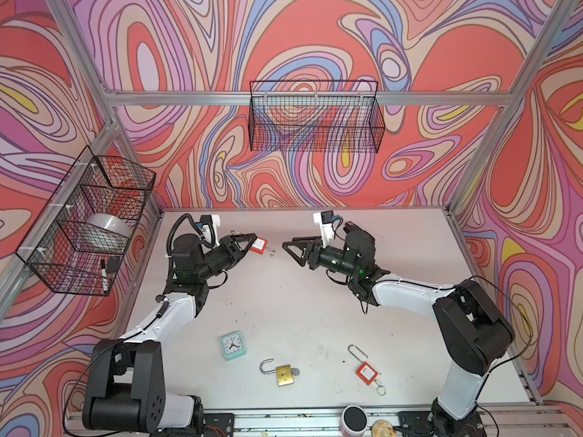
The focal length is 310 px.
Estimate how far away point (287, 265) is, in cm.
106.0
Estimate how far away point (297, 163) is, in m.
1.130
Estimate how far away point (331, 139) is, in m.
1.061
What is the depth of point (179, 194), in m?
1.216
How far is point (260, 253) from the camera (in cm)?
81.8
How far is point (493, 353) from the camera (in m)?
0.492
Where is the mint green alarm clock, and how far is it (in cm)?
(233, 347), 85.6 cm
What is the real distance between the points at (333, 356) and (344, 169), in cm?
66.0
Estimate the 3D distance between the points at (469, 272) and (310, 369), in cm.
64.4
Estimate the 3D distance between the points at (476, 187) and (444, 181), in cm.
11.5
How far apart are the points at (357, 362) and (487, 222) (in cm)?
68.3
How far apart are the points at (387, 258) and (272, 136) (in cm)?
58.4
